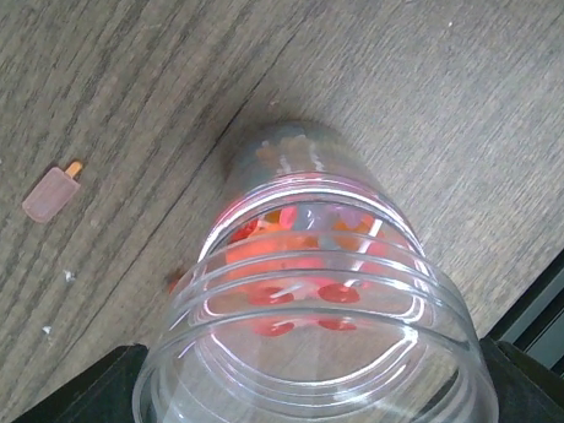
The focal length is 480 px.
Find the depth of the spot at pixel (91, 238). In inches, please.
about 9.5 in
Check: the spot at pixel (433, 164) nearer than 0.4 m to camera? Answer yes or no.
yes
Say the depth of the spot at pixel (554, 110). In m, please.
about 0.221 m
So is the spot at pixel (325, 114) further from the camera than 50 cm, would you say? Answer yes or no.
no
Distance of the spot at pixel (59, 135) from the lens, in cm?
about 22.5 cm
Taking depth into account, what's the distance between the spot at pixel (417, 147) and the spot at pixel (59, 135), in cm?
about 16.7 cm
